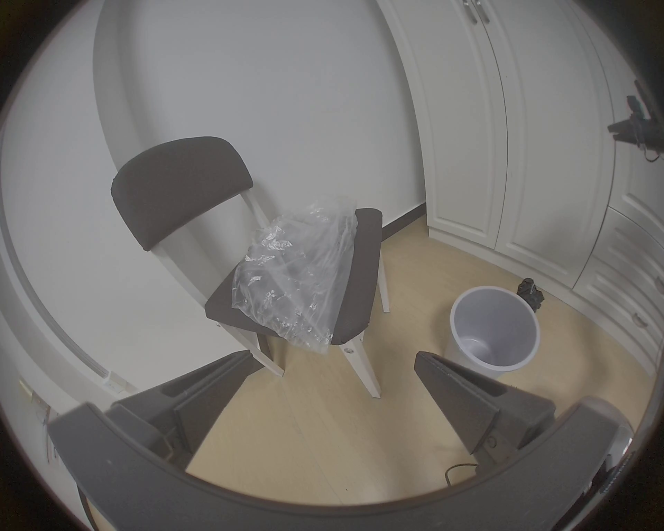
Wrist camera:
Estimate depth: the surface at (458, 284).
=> 68.3 cm
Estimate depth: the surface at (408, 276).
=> 82.0 cm
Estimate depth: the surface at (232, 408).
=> 52.7 cm
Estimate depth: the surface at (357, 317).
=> 21.7 cm
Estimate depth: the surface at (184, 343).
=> 45.8 cm
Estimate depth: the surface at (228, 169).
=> 43.4 cm
